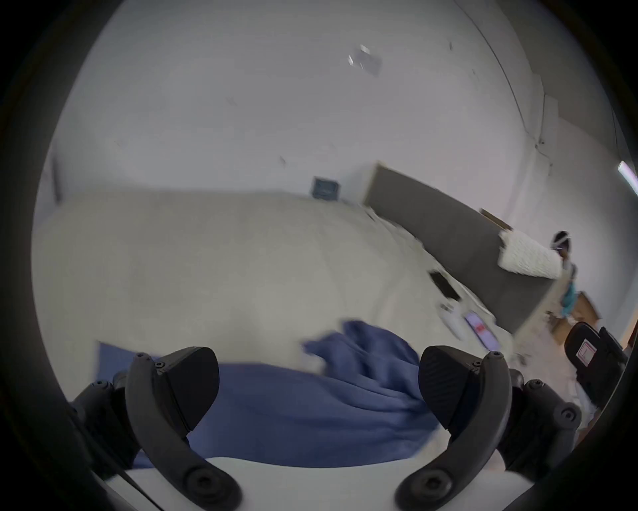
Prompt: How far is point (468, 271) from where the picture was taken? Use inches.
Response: Roughly 22.6 in.

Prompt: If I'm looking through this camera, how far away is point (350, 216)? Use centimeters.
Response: Roughly 92.3 cm.

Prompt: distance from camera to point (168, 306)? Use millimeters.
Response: Roughly 274 mm.

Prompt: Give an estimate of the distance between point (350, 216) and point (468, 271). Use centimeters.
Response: Roughly 59.9 cm.

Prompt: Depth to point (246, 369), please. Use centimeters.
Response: Roughly 23.6 cm.

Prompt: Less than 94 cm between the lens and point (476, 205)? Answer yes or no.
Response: No.

